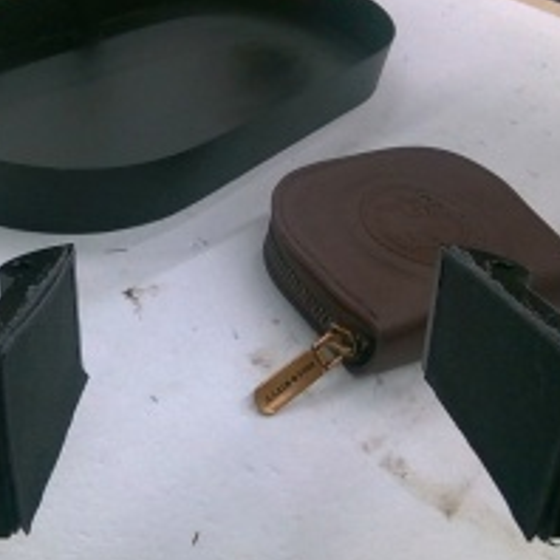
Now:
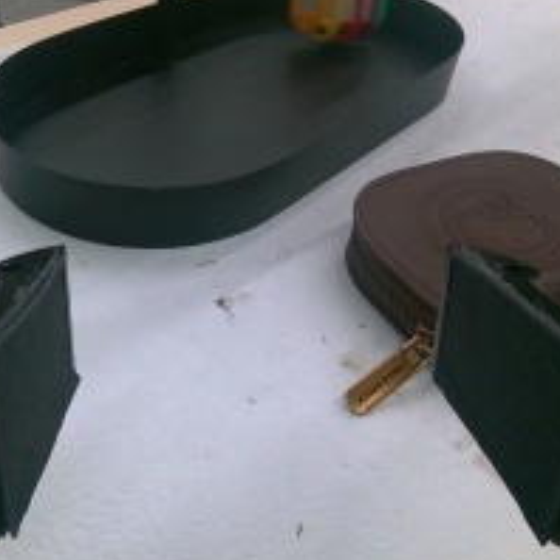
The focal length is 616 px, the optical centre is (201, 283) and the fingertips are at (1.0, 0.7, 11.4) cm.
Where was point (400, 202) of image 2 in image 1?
[319, 194]
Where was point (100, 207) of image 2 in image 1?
[7, 188]
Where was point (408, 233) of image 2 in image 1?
[326, 227]
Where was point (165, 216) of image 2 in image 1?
[74, 199]
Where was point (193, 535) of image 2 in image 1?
[80, 546]
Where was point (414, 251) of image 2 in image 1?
[331, 245]
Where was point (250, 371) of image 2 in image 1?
[155, 368]
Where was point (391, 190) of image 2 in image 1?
[311, 183]
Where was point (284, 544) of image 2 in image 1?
[177, 553]
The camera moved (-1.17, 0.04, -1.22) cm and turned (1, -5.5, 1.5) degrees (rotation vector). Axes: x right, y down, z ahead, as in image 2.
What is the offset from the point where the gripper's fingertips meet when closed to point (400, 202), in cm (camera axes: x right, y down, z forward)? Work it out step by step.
In image 1: (319, 194)
Lens distortion: small
Corrected for the turn = (319, 194) rotated by (-1, 5.5, -1.5) degrees = (379, 199)
Disparity in x = 379 - 400 = -21 px
Pixels from centre = 379 - 201 = 178 px
Depth = (focal length * move right - pixels from centre * move ahead) / disparity = (616 * (-1.17) - 178 * (-1.22)) / (-21) = (-720.72 - (-217.16)) / (-21) = -503.56 / (-21) = 24.0 cm
Right of the camera = (x - centre x) * depth / focal length = (400 - 201) * 24.0 / 616 = 7.8 cm
Down from the camera = (y - centre y) * depth / focal length = (202 - 283) * 24.0 / 616 = -3.2 cm
From the fingertips = (right, down, depth) - fingertips = (7.8, -3.2, 24.0) - (1.0, 0.7, 11.4) = (6.8, -3.9, 12.6) cm
Between the fingers? no
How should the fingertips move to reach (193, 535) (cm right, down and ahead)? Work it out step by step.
In image 1: (80, 546)
Lens distortion: small
Corrected for the turn = (80, 546) rotated by (-1, 5.5, -1.5) degrees = (147, 557)
Disparity in x = 147 - 193 = -46 px
Pixels from centre = 147 - 201 = -54 px
Depth = (focal length * move right - pixels from centre * move ahead) / disparity = (616 * (-1.17) - (-54) * (-1.22)) / (-46) = (-720.72 - 65.88) / (-46) = -786.6 / (-46) = 17.1 cm
Right of the camera = (x - centre x) * depth / focal length = (193 - 201) * 17.1 / 616 = -0.2 cm
Down from the camera = (y - centre y) * depth / focal length = (535 - 283) * 17.1 / 616 = 7.0 cm
From the fingertips = (right, down, depth) - fingertips = (-0.2, 7.0, 17.1) - (1.0, 0.7, 11.4) = (-1.2, 6.3, 5.7) cm
Between the fingers? no
